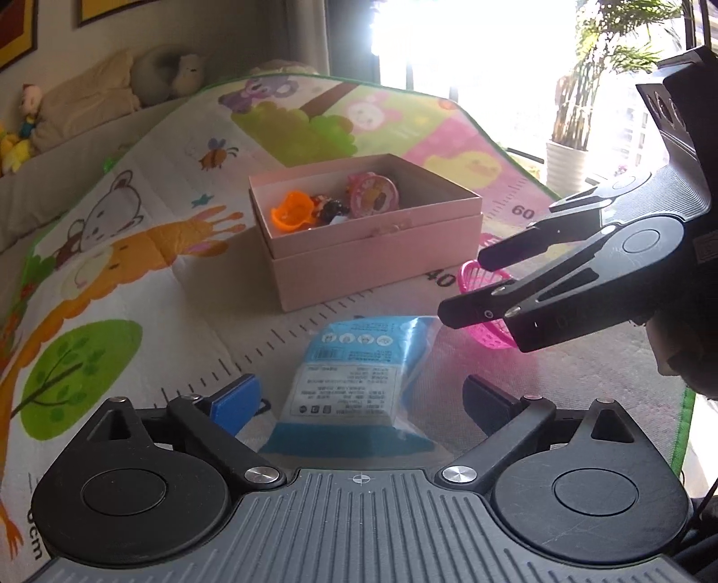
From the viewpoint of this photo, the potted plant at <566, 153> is 1460 millimeters away.
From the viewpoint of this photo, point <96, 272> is 351 millimeters away.
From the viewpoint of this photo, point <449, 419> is 189 millimeters away.
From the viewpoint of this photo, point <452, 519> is 48 millimeters away.
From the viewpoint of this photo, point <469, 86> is 2310 millimeters away.
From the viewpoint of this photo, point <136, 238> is 430 millimeters away.
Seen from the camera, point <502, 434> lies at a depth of 75 millimeters.
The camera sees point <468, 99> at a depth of 2380 millimeters.
